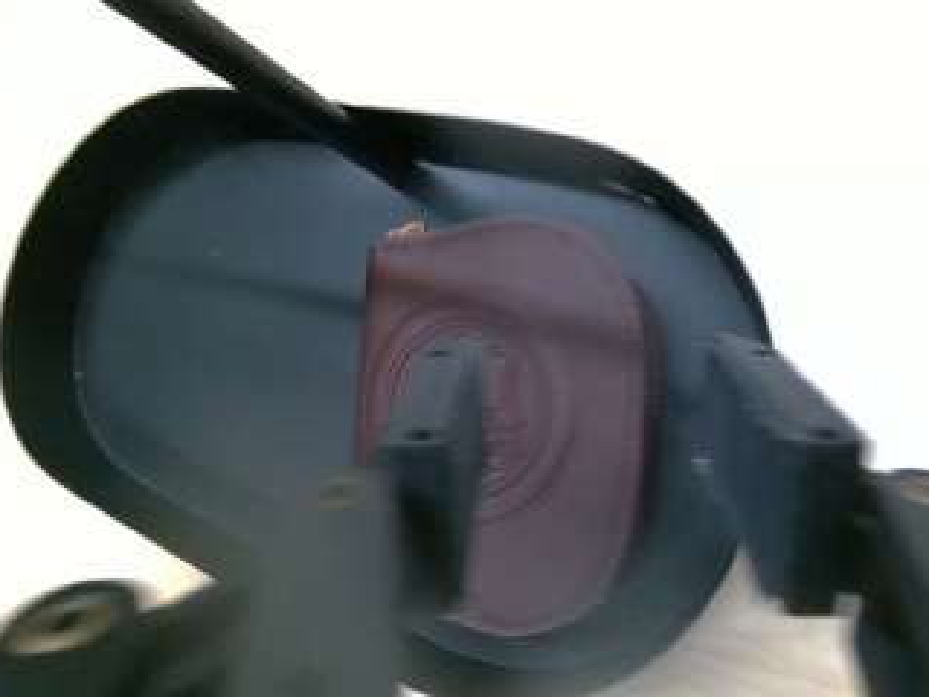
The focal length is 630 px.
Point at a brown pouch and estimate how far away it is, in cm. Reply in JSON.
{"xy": [512, 283], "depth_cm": 16.4}
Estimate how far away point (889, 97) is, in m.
0.172
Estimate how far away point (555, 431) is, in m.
0.158
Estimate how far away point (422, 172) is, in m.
0.221
